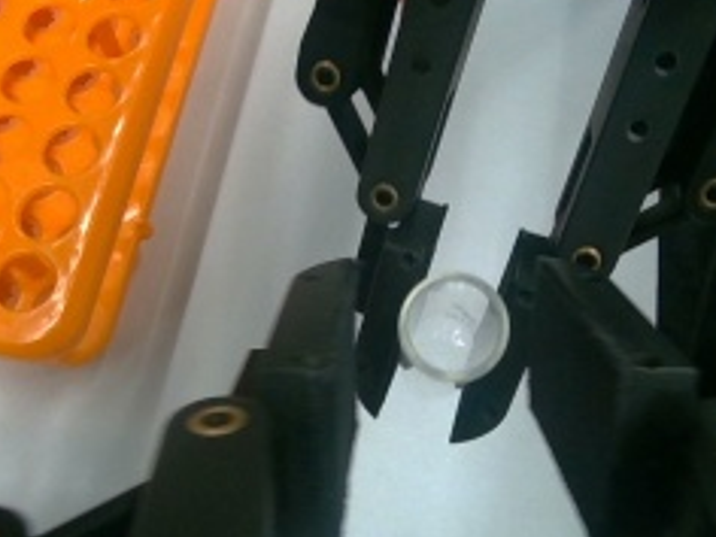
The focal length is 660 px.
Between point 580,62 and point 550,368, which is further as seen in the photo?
point 580,62

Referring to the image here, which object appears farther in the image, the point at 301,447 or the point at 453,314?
the point at 453,314

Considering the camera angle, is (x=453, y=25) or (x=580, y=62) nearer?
(x=453, y=25)

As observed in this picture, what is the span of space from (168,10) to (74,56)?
0.118 feet

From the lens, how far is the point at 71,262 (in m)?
0.202

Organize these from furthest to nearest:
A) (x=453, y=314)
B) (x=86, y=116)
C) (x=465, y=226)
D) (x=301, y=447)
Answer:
(x=465, y=226) > (x=86, y=116) > (x=453, y=314) > (x=301, y=447)

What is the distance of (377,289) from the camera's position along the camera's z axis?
0.126 meters

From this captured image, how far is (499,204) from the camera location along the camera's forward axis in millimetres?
269

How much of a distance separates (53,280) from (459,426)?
0.134 m

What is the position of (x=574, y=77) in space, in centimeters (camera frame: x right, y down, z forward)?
(9.7, -8.5, 29.0)

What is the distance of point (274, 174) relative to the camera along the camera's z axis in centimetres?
26.8

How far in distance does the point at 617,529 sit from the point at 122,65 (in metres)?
0.210

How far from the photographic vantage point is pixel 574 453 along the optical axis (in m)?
0.084

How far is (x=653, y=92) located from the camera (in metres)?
0.096

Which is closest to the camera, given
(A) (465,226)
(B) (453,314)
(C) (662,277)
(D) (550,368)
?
(D) (550,368)

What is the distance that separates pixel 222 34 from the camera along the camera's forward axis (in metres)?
0.288

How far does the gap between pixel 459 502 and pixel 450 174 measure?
128 millimetres

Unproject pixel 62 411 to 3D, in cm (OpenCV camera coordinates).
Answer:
(-10.4, 5.0, 23.6)

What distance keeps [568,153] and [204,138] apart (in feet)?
0.501

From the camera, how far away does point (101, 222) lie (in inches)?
8.23

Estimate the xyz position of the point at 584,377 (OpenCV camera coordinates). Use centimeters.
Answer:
(2.8, 1.4, 8.1)

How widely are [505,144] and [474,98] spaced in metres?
0.025

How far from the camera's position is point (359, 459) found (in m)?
0.235
